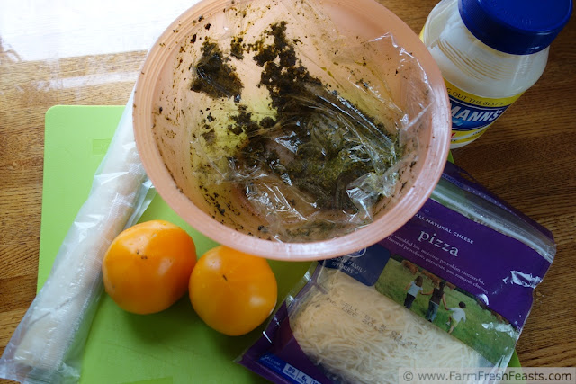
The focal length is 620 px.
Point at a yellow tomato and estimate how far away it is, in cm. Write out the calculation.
Position in the image: (148, 266)
Opposite edges: (115, 301), (184, 230)
Size in the image = √((184 − 115)² + (301 − 230)²) = 99 px
True size ≈ 7.2 cm
Distance = focal length × true size ÷ size in the image = 620 × 7.2 ÷ 99 = 45.1 cm
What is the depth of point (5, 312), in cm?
49.2
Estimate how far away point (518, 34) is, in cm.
40.9
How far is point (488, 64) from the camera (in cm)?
44.3
